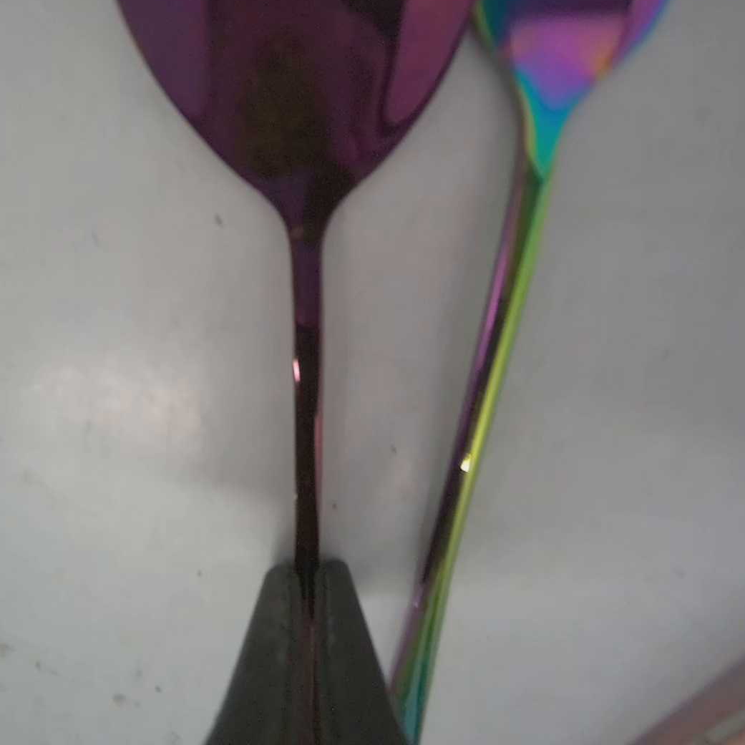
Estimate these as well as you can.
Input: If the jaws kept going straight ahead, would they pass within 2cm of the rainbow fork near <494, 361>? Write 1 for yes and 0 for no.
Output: 0
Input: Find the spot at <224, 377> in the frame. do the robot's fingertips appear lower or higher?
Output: lower
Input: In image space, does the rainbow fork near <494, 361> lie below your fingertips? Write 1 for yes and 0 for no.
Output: 0
